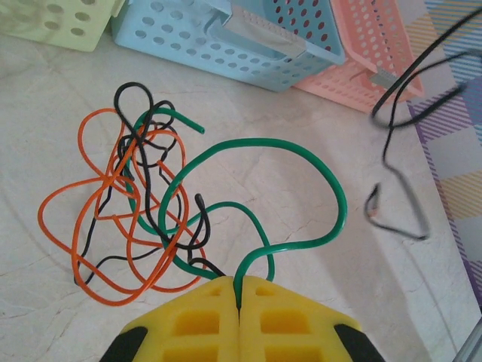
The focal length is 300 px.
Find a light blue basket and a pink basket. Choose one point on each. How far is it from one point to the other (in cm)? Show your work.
Light blue basket: pixel (268, 44), depth ≈ 23.4 cm
Pink basket: pixel (373, 37), depth ≈ 47.7 cm
Offset across the image ≈ 23.5 cm
Depth offset = 47.7 − 23.4 = 24.3 cm
Distance = √(offset across the image² + depth offset²) = √(23.5² + 24.3²) = 33.8 cm
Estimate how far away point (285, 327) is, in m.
0.073
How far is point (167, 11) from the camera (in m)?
0.203
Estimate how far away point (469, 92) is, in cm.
58.3
